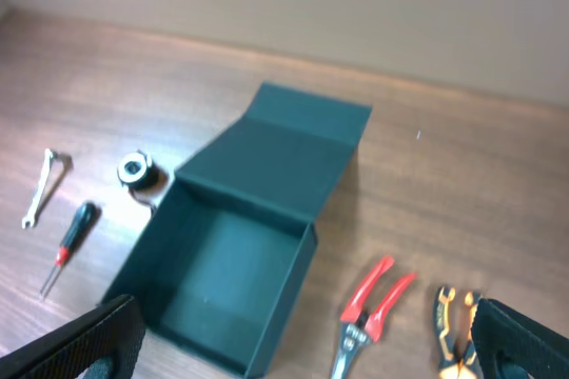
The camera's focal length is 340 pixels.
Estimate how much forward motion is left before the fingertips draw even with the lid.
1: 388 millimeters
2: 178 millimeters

1: 388 millimeters

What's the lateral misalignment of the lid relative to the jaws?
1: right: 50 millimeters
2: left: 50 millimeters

2: left: 50 millimeters

